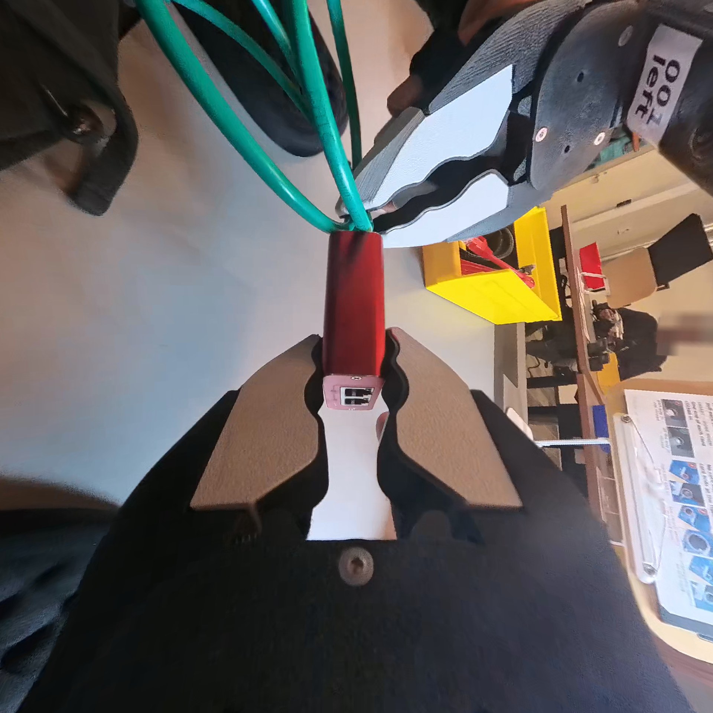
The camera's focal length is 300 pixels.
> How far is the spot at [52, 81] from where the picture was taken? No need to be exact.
about 11 centimetres
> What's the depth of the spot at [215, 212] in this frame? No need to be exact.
about 19 centimetres
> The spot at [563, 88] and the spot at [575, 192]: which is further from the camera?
the spot at [575, 192]
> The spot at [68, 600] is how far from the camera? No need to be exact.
about 11 centimetres
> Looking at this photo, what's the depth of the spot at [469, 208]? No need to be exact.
about 16 centimetres
